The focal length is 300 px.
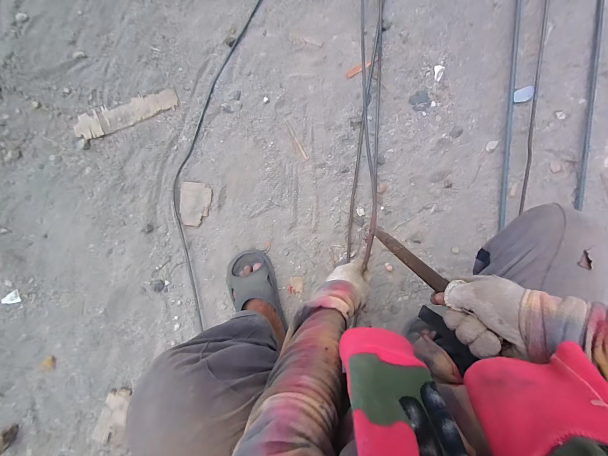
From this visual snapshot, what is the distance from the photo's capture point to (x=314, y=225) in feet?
2.31

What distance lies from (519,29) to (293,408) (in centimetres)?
83.2

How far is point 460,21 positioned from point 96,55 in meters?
0.83

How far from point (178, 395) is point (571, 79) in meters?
0.91

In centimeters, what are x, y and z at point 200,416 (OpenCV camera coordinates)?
(-9.4, 17.1, 27.3)

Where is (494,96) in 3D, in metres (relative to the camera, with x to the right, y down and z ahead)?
(0.420, -0.290, 0.665)

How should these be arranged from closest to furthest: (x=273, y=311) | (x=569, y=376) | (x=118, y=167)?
1. (x=569, y=376)
2. (x=273, y=311)
3. (x=118, y=167)

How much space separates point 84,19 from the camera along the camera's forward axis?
69.7cm

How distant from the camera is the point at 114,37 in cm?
70.4

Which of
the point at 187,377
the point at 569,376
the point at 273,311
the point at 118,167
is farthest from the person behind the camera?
the point at 118,167

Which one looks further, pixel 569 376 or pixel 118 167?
pixel 118 167

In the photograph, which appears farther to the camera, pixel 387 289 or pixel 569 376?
pixel 387 289

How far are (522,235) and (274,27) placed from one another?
660 millimetres

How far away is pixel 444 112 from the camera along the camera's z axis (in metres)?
0.68

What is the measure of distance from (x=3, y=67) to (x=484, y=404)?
3.499ft

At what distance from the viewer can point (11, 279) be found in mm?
703

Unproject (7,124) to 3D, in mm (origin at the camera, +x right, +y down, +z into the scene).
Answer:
(-683, -238, 694)

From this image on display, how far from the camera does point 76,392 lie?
702mm

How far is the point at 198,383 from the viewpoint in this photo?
0.29 metres

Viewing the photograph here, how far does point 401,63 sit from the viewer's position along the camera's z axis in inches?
26.75

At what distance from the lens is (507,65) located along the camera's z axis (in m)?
0.65

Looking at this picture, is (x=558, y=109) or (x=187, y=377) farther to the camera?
(x=558, y=109)

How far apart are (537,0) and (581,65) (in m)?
0.17
